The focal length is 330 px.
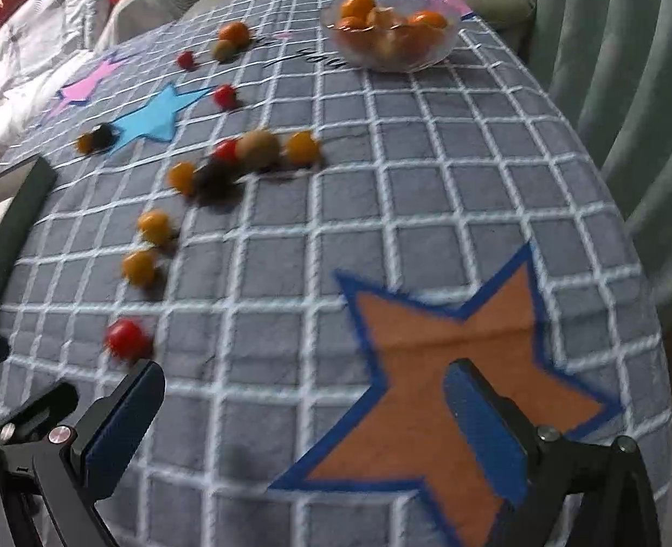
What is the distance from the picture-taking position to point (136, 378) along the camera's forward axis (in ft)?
0.287

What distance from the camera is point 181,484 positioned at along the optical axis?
117 mm

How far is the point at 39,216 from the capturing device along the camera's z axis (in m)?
0.221

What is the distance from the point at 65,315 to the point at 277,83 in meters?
0.248

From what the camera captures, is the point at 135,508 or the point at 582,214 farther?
the point at 582,214

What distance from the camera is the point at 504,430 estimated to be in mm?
70

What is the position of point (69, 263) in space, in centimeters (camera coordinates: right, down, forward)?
(-19.5, -0.7, 18.8)

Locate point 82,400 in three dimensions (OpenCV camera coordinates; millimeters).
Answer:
(-142, 74, 139)

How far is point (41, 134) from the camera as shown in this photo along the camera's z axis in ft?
1.076

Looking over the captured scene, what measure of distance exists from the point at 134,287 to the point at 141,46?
0.529 meters

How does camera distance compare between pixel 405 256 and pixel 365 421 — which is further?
pixel 405 256

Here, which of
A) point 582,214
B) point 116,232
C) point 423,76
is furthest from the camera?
point 423,76

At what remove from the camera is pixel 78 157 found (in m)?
0.257

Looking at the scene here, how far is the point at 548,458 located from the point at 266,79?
0.318 metres

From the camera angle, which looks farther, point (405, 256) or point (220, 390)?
point (405, 256)

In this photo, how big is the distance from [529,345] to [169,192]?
0.765 ft

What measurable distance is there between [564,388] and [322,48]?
344 millimetres

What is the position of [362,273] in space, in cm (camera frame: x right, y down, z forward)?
(1.3, 0.0, 16.0)

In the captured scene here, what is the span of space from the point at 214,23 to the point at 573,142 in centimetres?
51.0

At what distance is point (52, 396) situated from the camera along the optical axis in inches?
4.14

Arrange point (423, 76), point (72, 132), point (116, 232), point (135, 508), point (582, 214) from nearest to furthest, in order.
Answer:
1. point (135, 508)
2. point (582, 214)
3. point (116, 232)
4. point (423, 76)
5. point (72, 132)

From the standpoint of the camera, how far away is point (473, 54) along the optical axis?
25.2cm

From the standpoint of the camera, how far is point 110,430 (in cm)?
6.5
